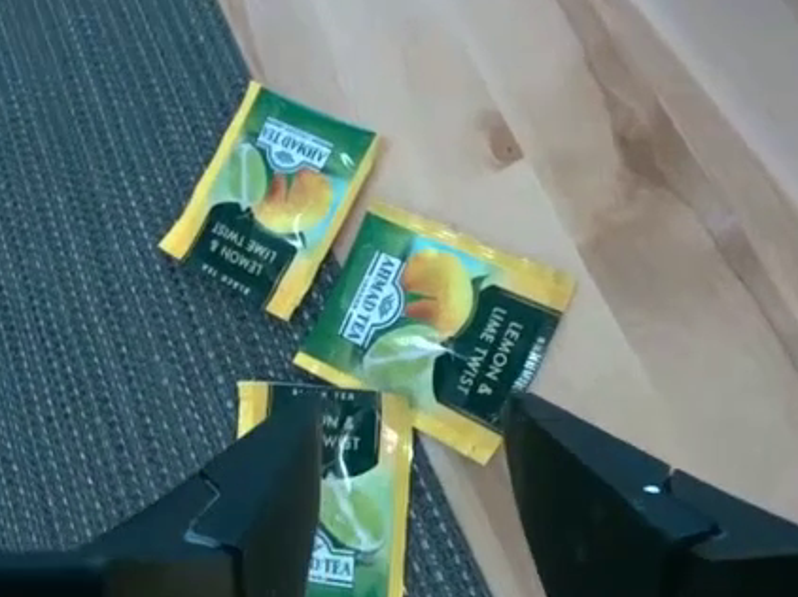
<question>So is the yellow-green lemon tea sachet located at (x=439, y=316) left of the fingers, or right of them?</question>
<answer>Right.</answer>
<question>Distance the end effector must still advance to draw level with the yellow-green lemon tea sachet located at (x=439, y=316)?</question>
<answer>9.8 cm.</answer>
